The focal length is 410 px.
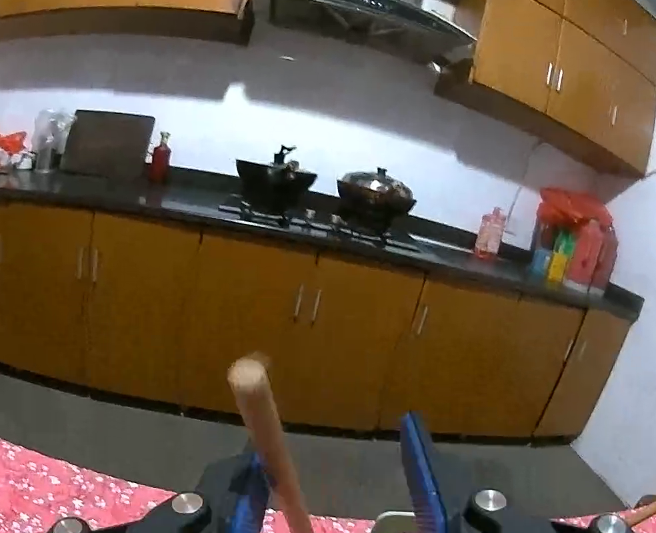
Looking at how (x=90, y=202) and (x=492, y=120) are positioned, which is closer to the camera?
(x=90, y=202)

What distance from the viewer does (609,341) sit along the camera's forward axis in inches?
63.21

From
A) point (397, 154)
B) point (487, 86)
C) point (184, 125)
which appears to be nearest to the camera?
point (487, 86)

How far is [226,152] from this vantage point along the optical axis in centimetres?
174.8

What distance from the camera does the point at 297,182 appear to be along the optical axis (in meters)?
1.465

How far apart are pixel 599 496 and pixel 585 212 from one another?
140.2 centimetres

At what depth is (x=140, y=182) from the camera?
1.624 meters

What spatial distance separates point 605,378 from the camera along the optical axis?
1662mm

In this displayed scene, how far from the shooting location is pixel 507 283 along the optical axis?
4.778 ft

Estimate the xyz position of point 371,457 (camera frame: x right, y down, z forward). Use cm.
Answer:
(16.4, 72.9, 145.3)

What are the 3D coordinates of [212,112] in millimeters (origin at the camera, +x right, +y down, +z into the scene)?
(-513, -699, 1701)

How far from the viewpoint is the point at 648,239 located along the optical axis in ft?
5.259

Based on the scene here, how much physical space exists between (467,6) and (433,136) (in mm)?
684

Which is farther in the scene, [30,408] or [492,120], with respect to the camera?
[492,120]

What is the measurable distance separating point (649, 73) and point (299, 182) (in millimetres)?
1959

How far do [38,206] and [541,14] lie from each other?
6.985ft

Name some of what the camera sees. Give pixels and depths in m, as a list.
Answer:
- wooden stick (270, 440): 0.082 m

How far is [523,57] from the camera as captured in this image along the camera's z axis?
4.760 ft
